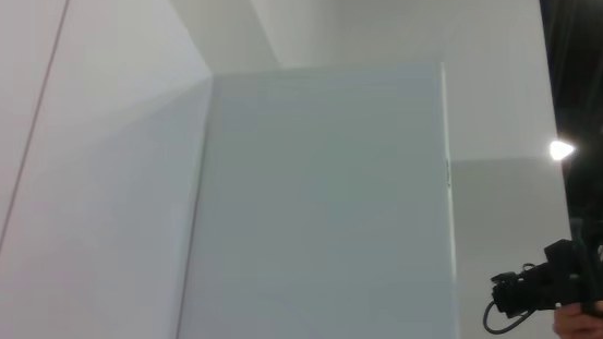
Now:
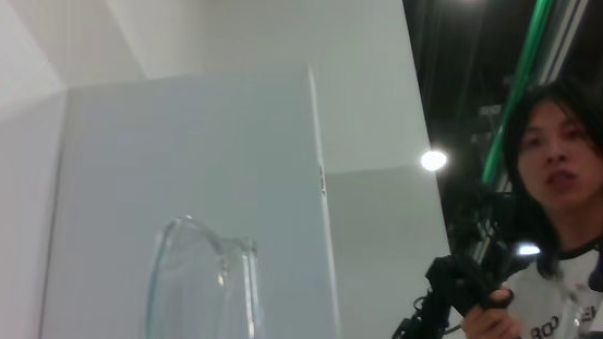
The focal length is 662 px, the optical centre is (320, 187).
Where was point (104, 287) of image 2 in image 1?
[241, 262]
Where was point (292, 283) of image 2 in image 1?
[415, 272]
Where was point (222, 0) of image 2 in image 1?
out of view
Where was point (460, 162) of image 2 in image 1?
[588, 152]
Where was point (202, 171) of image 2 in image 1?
[333, 159]
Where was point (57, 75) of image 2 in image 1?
[205, 64]
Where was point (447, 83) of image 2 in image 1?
[579, 70]
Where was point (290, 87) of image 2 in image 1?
[421, 81]
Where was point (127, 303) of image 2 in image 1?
[260, 278]
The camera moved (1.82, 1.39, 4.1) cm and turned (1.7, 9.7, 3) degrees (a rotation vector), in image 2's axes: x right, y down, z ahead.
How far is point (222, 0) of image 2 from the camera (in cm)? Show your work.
Match in image 1: out of view, so can't triangulate
Depth ≈ 242.3 cm
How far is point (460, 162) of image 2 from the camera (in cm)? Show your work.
Match in image 1: (588, 152)
Lens distortion: small
With the camera's turn undone = (588, 152) rotated by (-1.7, -9.7, -3) degrees = (463, 163)
Parallax in x = 463 - 460 = 3 px, too small to triangulate
Depth ≈ 496.5 cm
